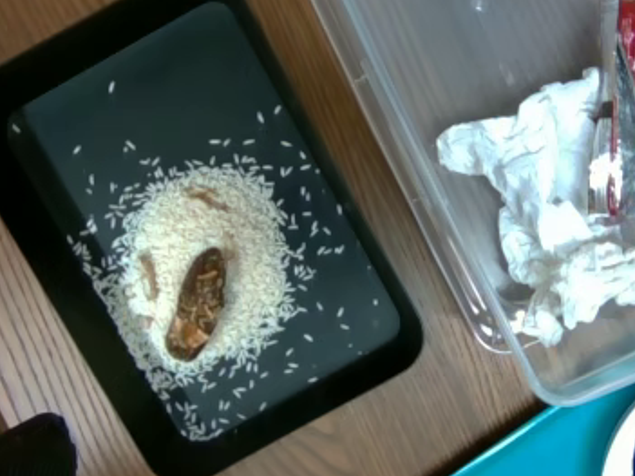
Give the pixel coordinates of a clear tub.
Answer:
(464, 22)

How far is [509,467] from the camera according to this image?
15.30 inches

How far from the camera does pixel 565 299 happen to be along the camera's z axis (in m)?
0.324

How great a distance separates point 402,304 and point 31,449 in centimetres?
31.5

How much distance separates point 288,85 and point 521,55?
0.496 ft

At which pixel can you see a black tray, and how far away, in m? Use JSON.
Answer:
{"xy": [111, 104], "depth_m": 0.379}

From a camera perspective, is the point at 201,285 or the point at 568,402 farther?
the point at 201,285

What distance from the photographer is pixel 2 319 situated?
0.393 m

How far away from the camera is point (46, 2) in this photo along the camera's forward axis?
37.8cm

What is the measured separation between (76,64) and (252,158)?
0.398 ft

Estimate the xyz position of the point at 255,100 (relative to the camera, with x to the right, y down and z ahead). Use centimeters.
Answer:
(-3.8, -8.7, 37.7)

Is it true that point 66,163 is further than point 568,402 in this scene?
Yes

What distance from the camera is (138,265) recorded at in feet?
1.256

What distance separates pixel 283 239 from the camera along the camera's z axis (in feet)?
1.257

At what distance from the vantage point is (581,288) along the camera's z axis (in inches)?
12.58

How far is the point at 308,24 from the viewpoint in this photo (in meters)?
0.374

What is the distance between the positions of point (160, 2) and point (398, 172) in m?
0.179

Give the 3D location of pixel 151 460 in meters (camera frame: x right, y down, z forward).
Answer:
(-0.102, 0.137, 0.368)

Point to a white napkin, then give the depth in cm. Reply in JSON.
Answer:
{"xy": [545, 203], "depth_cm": 32.8}
